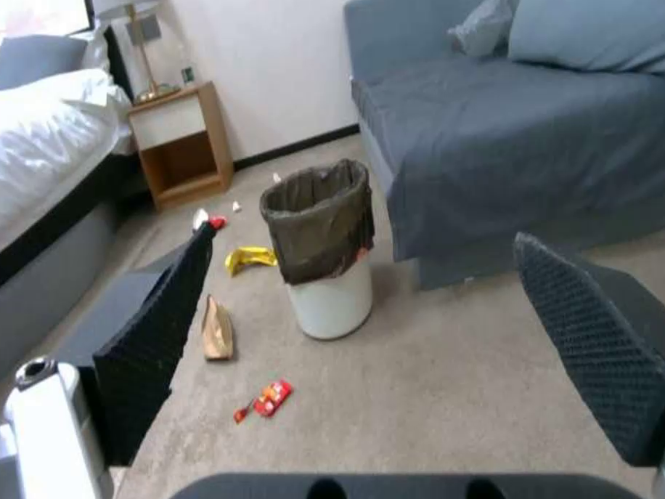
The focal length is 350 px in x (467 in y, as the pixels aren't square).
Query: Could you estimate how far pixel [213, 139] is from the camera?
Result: 6 feet
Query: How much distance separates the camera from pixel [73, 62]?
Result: 5 feet
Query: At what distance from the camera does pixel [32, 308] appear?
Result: 4 feet
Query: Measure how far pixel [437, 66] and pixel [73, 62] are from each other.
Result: 5 feet
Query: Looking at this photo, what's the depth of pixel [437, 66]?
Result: 5 feet
